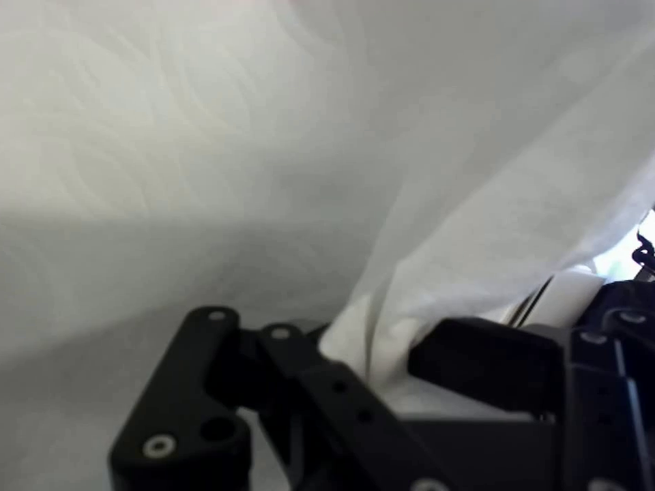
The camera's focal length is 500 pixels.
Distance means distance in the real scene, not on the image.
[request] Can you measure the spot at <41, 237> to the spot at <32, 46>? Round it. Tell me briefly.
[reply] It comes to 6 cm.
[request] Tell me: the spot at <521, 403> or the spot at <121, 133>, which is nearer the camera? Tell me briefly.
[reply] Closer: the spot at <521, 403>
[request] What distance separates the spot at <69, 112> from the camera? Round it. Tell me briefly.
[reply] The camera is 15 cm from the spot at <69, 112>.
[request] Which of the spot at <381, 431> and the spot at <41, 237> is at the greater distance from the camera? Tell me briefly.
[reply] The spot at <41, 237>, it's more distant.
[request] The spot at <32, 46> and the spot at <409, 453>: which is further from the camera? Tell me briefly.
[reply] The spot at <32, 46>.
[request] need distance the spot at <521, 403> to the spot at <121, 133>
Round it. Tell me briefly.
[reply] About 15 cm.
